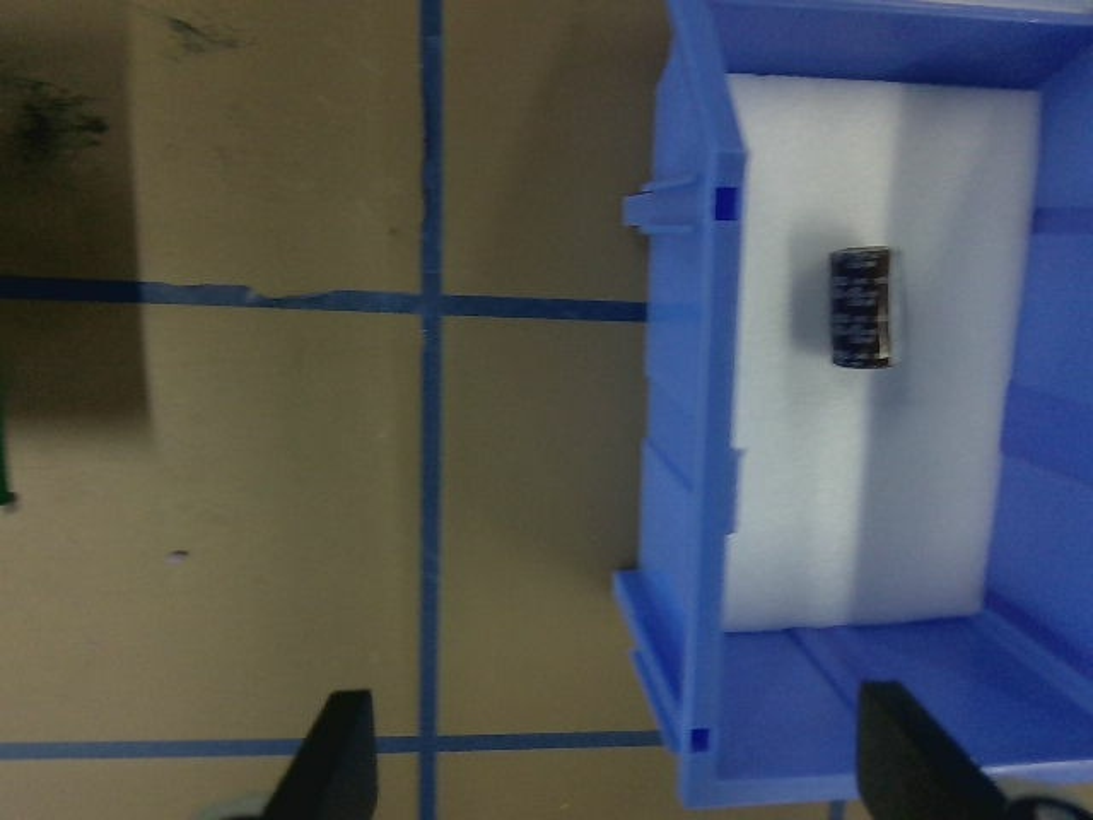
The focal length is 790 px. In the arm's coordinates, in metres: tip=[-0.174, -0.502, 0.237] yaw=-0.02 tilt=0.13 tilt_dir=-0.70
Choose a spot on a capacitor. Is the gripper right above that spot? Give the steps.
Capacitor: at (859, 269)
Where the gripper would land: (528, 445)
Offset right in the image: about 0.150 m
Offset up in the image: about 0.085 m
Image right, in the arm's axes = (cos(yaw), sin(yaw)) = (cos(-0.02), sin(-0.02)) = (1.000, -0.020)
Image up, in the arm's axes = (-sin(yaw), cos(yaw)) = (0.020, 1.000)
Move = offset right * image right + offset up * image up = 0.150 * (1.000, -0.020) + 0.085 * (0.020, 1.000) = (0.152, 0.082) m
Goal = tip + move = (-0.174, -0.502) + (0.152, 0.082) = (-0.022, -0.420) m
Distance to move = sqrt(0.152^2 + 0.082^2) = 0.173 m
Lined up (within 0.02 m)? 0.173 >= 0.02, so no
